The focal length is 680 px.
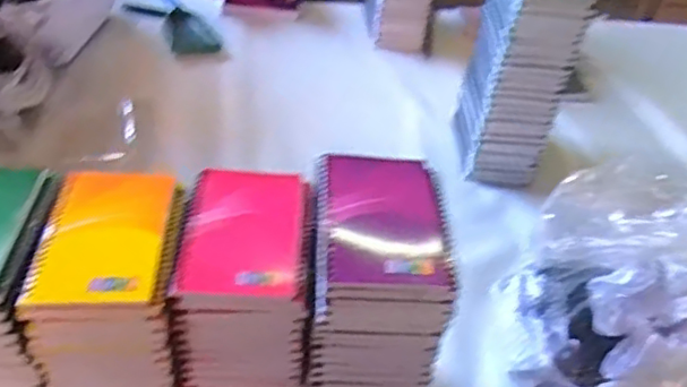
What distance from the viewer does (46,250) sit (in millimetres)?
487

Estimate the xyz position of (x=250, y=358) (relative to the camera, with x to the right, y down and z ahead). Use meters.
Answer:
(-0.068, 0.122, 0.508)

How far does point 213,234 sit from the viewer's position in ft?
1.646

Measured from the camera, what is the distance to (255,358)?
0.507 metres

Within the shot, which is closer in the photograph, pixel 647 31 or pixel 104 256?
pixel 104 256

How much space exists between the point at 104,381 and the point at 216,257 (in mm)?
129

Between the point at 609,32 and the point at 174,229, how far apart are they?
1096 millimetres

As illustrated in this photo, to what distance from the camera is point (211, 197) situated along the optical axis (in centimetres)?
52.8

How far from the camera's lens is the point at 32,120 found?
34.70 inches

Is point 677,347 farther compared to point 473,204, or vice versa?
point 473,204

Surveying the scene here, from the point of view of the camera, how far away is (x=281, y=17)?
3.773 ft

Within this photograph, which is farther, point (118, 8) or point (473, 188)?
point (118, 8)

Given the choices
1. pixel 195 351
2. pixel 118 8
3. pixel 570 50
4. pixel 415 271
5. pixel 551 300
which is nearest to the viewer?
pixel 415 271

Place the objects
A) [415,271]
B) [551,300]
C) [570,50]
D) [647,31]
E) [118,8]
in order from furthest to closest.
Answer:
[647,31] → [118,8] → [570,50] → [551,300] → [415,271]

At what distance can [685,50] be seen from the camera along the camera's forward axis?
4.142 ft

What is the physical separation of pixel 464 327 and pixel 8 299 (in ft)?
1.430

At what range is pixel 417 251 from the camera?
18.17 inches

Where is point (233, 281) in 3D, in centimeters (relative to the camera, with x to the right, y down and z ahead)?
(-7.5, 6.0, 47.2)

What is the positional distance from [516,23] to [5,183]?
543 millimetres

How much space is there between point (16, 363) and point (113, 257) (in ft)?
0.344

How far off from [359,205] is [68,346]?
0.724 feet

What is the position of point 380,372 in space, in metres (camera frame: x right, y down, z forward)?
(0.028, 0.133, 0.506)

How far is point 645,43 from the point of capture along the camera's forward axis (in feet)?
4.232
